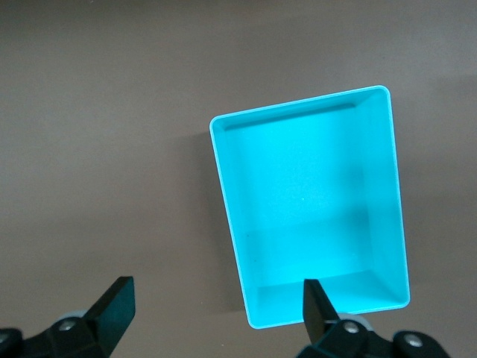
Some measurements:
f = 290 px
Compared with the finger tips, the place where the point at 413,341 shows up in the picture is lower.
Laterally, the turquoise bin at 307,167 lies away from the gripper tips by 12.9 cm to the right.
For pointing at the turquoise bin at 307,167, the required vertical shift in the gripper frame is up.
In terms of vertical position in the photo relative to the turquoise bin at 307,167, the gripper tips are further down.
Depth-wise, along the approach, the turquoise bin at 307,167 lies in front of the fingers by 33.6 cm.
